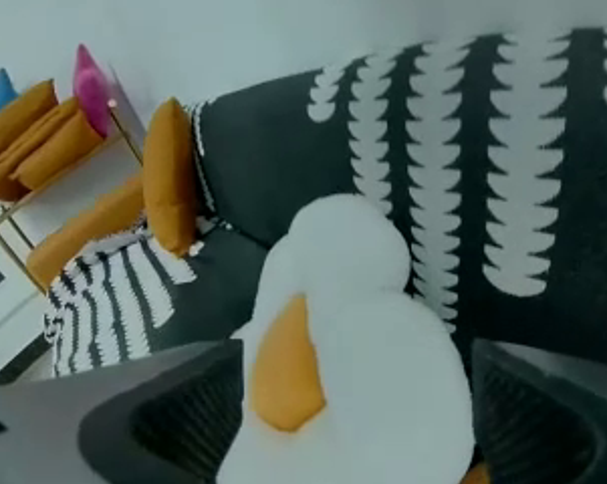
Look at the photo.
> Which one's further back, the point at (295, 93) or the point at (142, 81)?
The point at (142, 81) is further.
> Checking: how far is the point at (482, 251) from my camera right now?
Approximately 19.0 cm.
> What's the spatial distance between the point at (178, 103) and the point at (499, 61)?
It's about 62.8 cm.
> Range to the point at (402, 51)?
The point at (402, 51) sits about 20.8 cm away.
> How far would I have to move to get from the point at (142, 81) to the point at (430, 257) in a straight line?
Straight line: 141.0 cm.
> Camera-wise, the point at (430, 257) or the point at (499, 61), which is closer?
The point at (499, 61) is the nearer one.
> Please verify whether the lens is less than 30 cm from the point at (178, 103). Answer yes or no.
No
